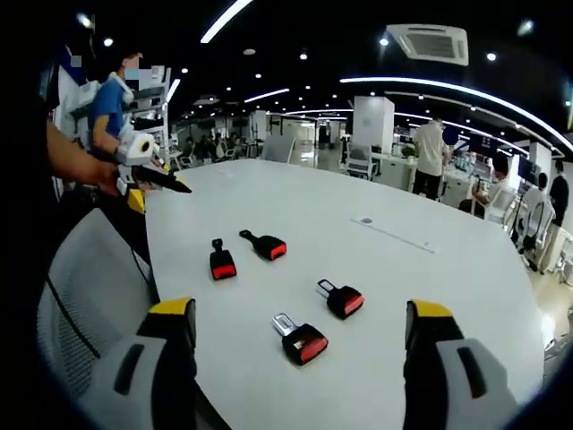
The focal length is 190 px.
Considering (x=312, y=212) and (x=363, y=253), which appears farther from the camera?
(x=312, y=212)

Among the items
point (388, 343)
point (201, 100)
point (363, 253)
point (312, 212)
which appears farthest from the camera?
point (201, 100)

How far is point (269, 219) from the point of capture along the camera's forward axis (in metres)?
0.59

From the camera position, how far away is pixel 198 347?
0.659 feet

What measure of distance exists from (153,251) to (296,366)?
17.52 inches

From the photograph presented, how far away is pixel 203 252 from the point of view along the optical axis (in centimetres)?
41.8

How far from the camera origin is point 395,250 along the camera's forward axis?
435 mm

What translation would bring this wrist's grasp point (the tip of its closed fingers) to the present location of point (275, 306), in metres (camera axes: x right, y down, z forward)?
(-0.035, 0.082, 0.163)

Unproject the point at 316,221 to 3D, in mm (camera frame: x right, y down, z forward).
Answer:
(68, 7, 581)

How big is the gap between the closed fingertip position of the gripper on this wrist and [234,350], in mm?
170

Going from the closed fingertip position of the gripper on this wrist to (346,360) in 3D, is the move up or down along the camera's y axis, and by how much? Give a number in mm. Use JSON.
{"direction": "down", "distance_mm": 128}

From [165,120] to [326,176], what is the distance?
198.7cm

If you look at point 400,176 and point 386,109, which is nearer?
point 400,176

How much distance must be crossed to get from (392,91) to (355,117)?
144.8cm

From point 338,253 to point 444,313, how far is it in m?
0.36

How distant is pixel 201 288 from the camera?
1.027ft

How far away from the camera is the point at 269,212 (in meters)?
0.64

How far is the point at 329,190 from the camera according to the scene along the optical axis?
88.8cm

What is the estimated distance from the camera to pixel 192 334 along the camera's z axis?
80 mm

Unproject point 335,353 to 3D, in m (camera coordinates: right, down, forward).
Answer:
(0.056, 0.184, 0.208)

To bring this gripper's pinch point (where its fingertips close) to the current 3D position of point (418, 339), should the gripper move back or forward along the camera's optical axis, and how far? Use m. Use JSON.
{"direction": "back", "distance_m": 0.063}

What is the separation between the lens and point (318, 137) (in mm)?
5635

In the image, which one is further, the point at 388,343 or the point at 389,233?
the point at 389,233

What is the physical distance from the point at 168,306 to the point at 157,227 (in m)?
0.58

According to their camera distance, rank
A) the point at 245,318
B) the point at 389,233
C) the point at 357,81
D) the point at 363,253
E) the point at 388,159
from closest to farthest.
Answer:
the point at 245,318 < the point at 363,253 < the point at 389,233 < the point at 388,159 < the point at 357,81

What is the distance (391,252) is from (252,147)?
6.00 meters

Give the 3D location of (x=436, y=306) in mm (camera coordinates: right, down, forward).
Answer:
(83, 51, 78)
